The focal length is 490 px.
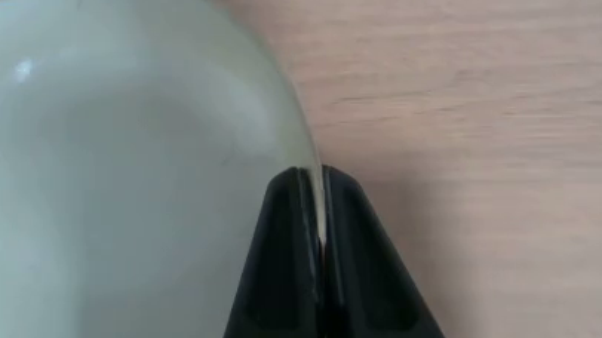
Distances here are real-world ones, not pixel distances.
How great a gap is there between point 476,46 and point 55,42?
134 mm

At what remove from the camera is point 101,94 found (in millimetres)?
164

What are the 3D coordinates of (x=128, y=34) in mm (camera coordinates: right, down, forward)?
(-57, -44, 159)

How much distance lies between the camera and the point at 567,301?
121mm

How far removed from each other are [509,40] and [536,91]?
1.7 centimetres

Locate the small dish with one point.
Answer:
(58, 211)

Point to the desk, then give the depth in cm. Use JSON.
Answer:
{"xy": [546, 120], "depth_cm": 13.7}

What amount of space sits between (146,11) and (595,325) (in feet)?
0.502

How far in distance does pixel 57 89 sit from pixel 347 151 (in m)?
0.102

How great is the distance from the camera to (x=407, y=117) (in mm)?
141

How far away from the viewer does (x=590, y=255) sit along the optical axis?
0.124 m

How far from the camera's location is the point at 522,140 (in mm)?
136

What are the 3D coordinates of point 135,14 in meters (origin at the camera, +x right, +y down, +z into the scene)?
(-0.053, -0.049, 0.155)

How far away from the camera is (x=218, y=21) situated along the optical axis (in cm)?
15.0

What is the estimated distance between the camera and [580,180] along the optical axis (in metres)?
0.131

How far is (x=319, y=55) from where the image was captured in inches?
5.92
